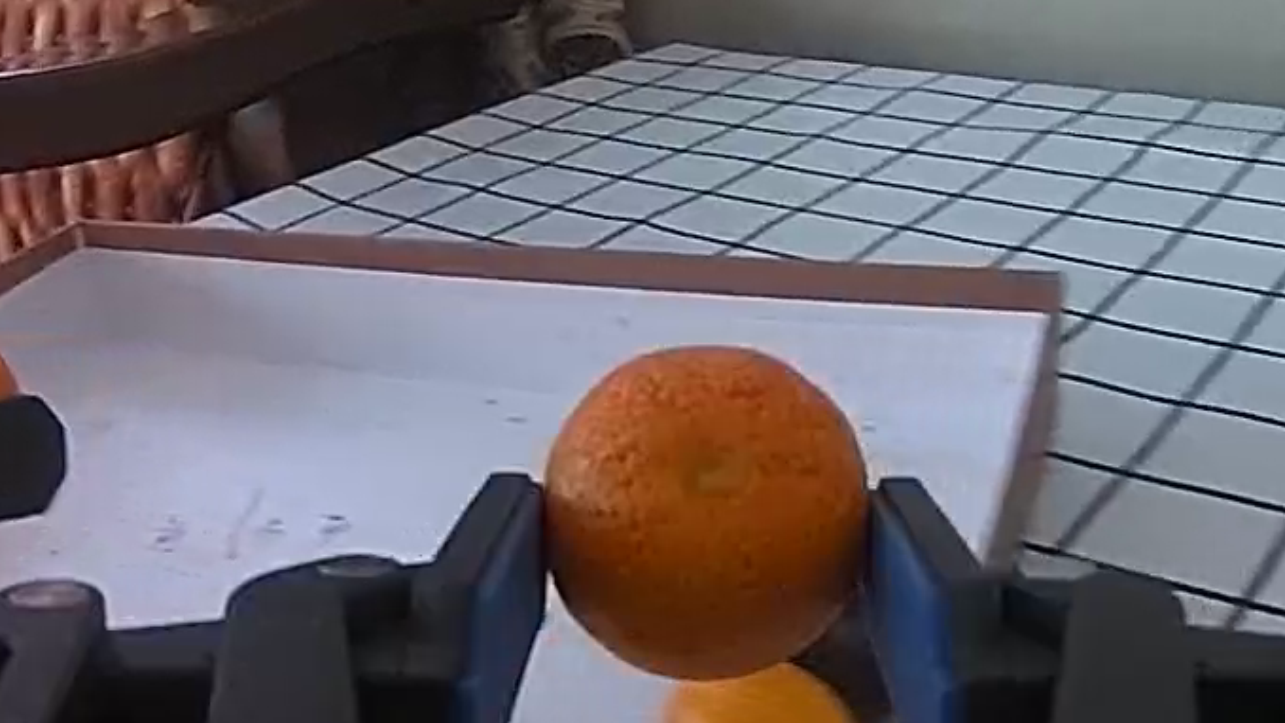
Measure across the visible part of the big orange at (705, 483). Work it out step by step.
True size ~ 3.4 cm
Edge pixels: (705, 347), (705, 678)
Apparent size = 678 - 347 = 331 px
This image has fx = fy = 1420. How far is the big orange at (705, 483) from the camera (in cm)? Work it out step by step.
Distance = focal length * true size / apparent size = 1420 * 3.4 / 331 = 14.6 cm
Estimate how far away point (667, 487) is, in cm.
13.4
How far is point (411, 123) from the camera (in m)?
0.836
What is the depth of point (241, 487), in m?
0.376
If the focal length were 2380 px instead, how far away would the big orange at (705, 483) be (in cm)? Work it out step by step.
Distance = focal length * true size / apparent size = 2380 * 3.4 / 331 = 24.4 cm
